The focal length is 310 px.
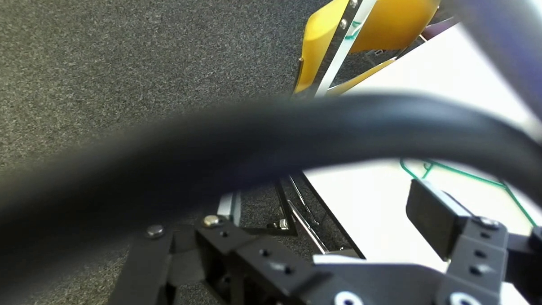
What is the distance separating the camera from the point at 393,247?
1.951 feet

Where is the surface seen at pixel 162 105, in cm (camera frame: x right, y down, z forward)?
(-51.3, -22.1, 143.5)

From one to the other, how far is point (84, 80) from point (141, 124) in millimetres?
367

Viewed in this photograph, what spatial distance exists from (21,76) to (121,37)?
48.5 cm

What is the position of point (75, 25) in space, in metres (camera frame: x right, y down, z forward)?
(-0.995, -0.644, 1.530)

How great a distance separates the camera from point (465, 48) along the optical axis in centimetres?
79.2

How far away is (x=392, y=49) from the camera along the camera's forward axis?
102.7 cm

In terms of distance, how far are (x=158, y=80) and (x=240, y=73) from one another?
0.401 meters

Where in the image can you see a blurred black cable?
[293, 134]

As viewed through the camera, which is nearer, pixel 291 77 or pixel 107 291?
pixel 107 291

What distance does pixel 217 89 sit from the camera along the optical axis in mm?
1500

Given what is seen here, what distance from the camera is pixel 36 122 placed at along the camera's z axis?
1.336 metres

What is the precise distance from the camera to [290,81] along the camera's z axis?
156.5 cm

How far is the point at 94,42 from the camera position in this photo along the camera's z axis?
151.0cm

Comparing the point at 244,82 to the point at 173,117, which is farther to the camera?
the point at 244,82

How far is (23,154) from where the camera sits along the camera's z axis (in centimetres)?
128.3

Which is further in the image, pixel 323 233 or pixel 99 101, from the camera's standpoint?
pixel 99 101

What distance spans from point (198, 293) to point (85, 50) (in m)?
1.265
